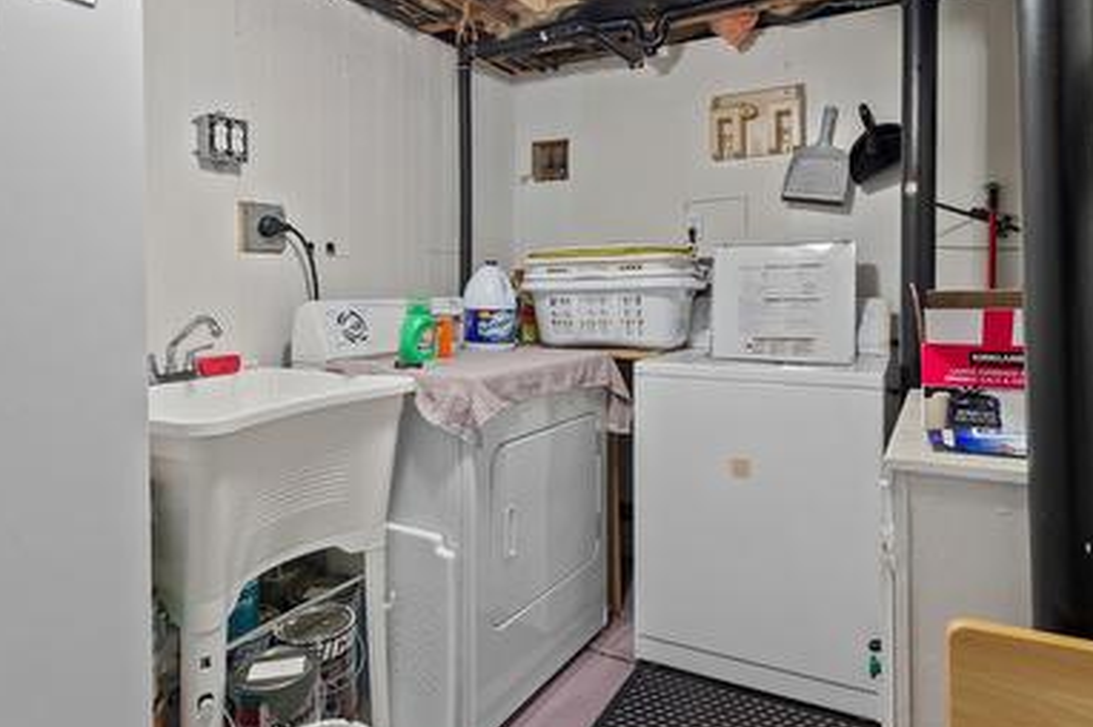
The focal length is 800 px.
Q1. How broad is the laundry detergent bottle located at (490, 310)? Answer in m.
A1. Around 0.16m

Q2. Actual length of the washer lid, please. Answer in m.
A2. Around 0.65m

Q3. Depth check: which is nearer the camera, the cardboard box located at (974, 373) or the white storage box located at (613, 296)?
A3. The cardboard box

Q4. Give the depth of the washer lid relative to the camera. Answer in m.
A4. Around 2.09m

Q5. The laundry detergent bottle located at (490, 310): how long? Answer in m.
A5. Around 0.28m

